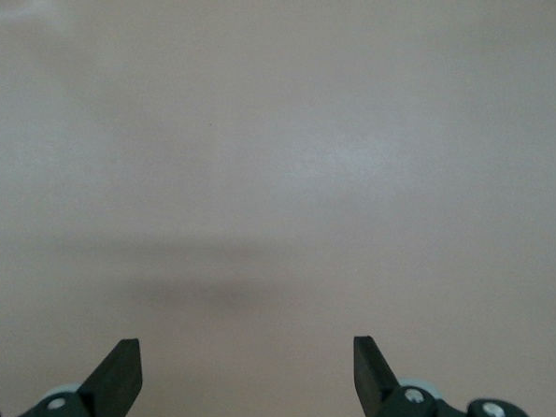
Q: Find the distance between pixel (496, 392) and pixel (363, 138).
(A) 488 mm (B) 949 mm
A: (A)
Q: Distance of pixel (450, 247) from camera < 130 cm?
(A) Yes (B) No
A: (A)
